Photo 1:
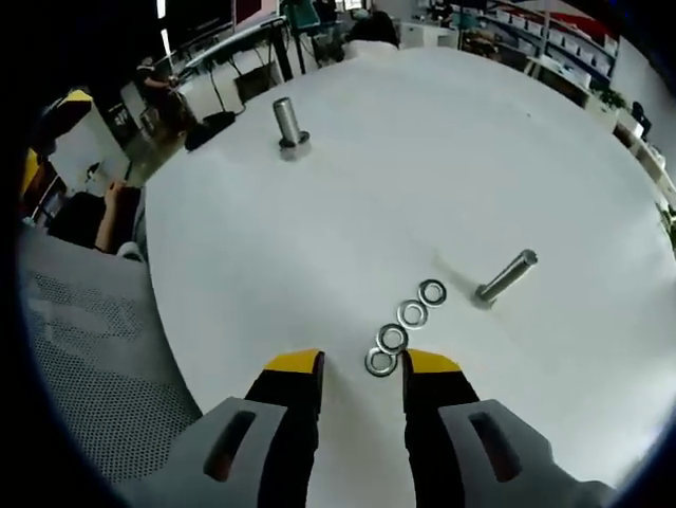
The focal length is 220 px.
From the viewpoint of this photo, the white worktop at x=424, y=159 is 20 centimetres away.
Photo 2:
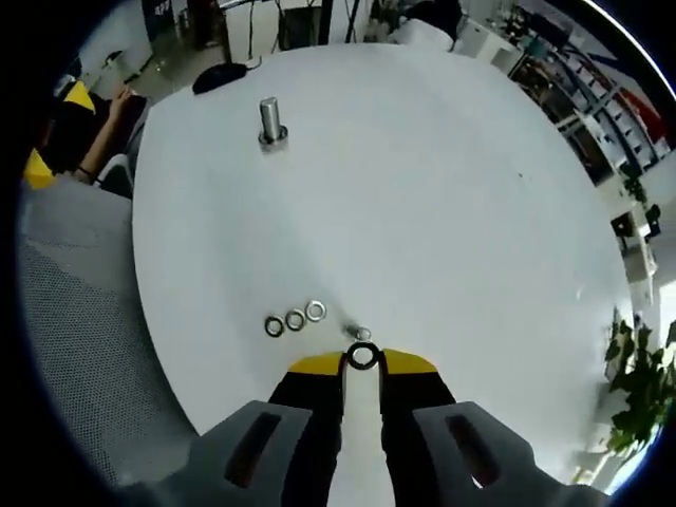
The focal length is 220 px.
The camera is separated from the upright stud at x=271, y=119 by 20 centimetres.
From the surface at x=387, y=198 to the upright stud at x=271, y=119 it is 16 centimetres.
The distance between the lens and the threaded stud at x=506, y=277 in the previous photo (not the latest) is 10 centimetres.
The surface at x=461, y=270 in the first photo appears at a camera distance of 14 centimetres.
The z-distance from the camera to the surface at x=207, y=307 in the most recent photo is 18 centimetres.
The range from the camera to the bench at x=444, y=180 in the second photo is 26 centimetres.
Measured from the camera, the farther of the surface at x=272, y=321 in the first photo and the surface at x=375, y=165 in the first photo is the surface at x=375, y=165 in the first photo.
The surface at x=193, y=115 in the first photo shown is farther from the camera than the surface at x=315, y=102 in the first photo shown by 82 centimetres.
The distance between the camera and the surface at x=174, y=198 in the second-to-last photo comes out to 23 centimetres.
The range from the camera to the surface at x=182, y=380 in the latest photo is 15 centimetres.
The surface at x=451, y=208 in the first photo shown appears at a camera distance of 17 centimetres.
